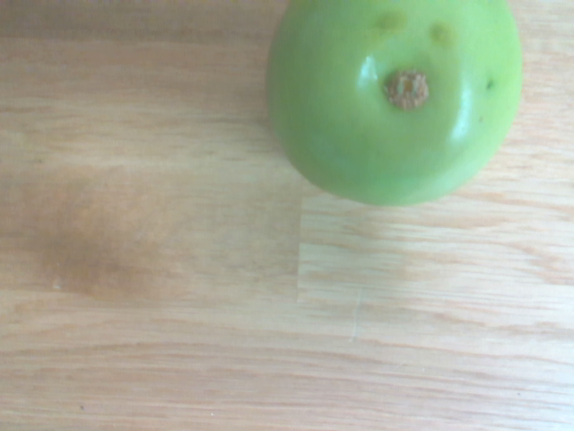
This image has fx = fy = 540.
Question: Depth reading at the surface at (1,227)?
Answer: 7.2 inches.

Question: Tell me the distance from the viewpoint to the surface at (2,176).
Answer: Roughly 7.1 inches from the viewpoint.

Question: I want to know how far the surface at (2,176) is from the surface at (1,227).
Answer: Close to 0.7 inches.

